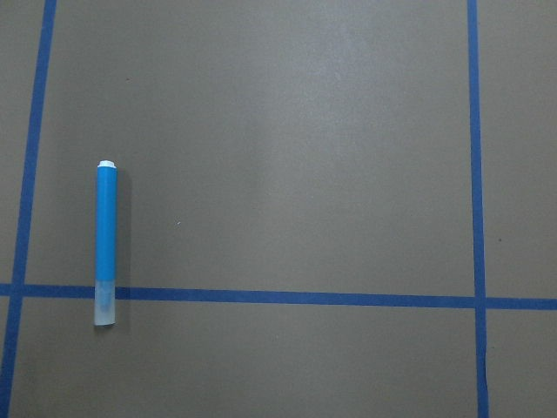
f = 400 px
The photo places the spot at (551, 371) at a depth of 13.9 in.
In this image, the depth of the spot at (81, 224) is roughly 13.2 in.
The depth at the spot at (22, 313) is 12.6 in.
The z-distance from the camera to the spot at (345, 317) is 13.5 in.
